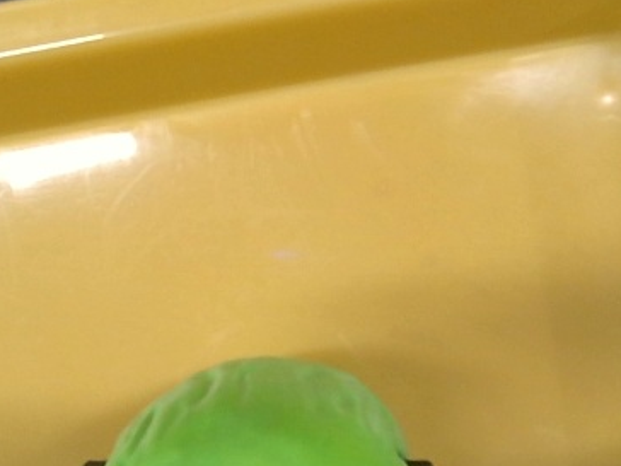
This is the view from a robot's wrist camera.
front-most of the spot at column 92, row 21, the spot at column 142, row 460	the spot at column 142, row 460
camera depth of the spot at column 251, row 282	175 mm
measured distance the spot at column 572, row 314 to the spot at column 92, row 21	142 mm
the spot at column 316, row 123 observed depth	177 mm
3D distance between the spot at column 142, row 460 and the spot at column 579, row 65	148 mm
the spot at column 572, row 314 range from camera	179 mm
